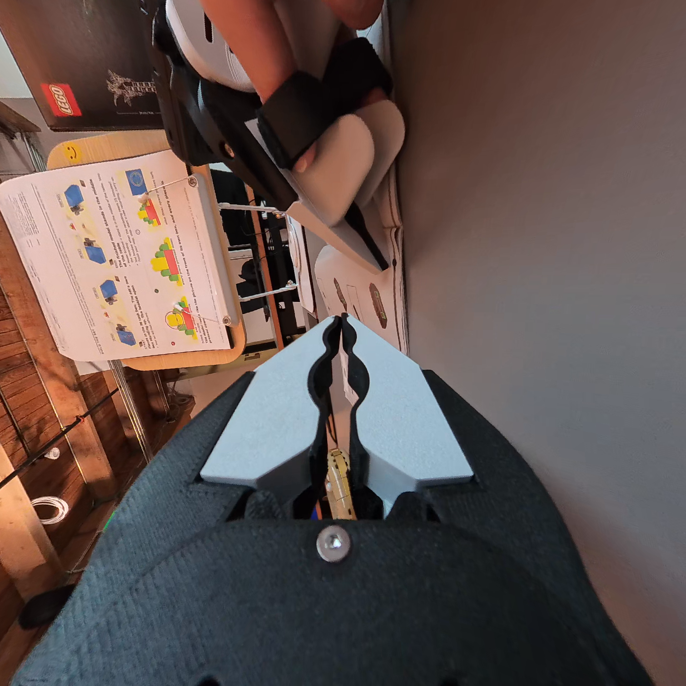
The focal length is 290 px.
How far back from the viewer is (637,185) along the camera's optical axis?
63mm

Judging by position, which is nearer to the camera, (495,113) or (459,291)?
(495,113)

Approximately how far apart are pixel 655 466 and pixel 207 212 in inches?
18.49

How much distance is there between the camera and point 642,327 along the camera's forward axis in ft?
0.221

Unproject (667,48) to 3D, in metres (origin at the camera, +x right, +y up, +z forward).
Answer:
(0.062, 0.057, 0.055)

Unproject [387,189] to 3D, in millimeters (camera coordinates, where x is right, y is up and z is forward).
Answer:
(25, 87, 164)

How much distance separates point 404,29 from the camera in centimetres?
12.6

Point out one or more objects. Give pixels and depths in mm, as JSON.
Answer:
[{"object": "booklet", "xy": [356, 297], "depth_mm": 238}, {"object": "black lego box", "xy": [93, 74], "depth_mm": 291}, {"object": "printed sheet", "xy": [130, 259], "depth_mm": 435}, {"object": "grey table", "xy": [538, 334], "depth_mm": 94}]

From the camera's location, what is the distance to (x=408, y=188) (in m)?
0.148

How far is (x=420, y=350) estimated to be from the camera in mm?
170

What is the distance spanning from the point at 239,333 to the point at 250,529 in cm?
43.9

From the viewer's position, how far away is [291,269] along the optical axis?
1.965 meters

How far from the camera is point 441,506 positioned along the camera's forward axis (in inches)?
2.33

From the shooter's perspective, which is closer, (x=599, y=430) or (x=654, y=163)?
(x=654, y=163)

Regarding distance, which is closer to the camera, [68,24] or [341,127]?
[341,127]

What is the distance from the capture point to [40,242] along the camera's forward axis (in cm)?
43.6

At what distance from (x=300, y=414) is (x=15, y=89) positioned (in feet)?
16.190

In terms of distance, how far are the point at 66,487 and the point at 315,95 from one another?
16.464ft
